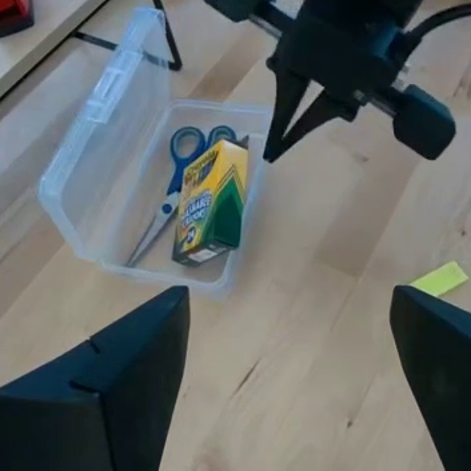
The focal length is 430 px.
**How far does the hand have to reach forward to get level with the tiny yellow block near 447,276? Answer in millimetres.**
About 249 mm

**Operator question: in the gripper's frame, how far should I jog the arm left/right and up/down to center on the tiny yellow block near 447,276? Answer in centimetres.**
Right: 16.5 cm / down: 10.8 cm

